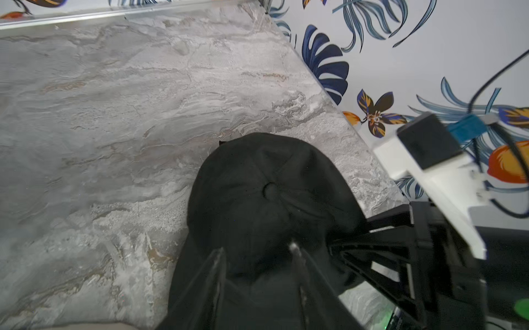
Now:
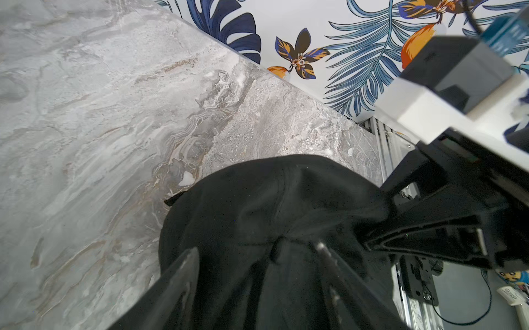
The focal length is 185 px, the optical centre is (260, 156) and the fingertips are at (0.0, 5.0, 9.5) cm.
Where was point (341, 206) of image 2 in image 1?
[324, 199]
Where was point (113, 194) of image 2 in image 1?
[195, 127]
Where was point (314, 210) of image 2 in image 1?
[304, 191]
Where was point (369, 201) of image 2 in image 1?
[346, 207]
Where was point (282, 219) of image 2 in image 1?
[280, 178]
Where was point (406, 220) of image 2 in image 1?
[365, 238]
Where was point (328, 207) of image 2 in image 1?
[315, 194]
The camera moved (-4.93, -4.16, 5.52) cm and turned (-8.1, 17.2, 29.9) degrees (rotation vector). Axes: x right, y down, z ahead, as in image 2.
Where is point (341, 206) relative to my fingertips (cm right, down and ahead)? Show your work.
Same point in image 1: (324, 199)
Lens distortion: small
Without the rotation = (324, 199) rotated by (8.1, -17.2, -29.9) degrees = (273, 150)
Shift in x = 273 - 341 = -68 px
Pixels from centre = 273 - 260 = 13 px
Depth = (focal length * move right - pixels from centre * move ahead) / shift = (185 * (-4.93) - 13 * 5.52) / (-68) = (-912.05 - 71.76) / (-68) = -983.81 / (-68) = 14.5 cm
Right of the camera ~ 6.4 cm
Down from the camera ~ 3.7 cm
From the fingertips = (right, down, depth) - fingertips = (6.4, 3.7, 14.5) - (0.0, 5.0, 9.5) = (6.4, -1.3, 5.0) cm
Between the fingers? no
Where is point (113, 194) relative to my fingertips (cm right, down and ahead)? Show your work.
Same point in image 1: (195, 127)
Lens distortion: small, but non-square pixels can throw off triangulation
Depth ~ 21.2 cm
Right of the camera ~ -16.8 cm
Down from the camera ~ 4.1 cm
From the fingertips = (right, down, depth) - fingertips = (-16.8, 4.1, 21.2) - (0.0, 5.0, 9.5) = (-16.8, -0.9, 11.7) cm
Between the fingers? no
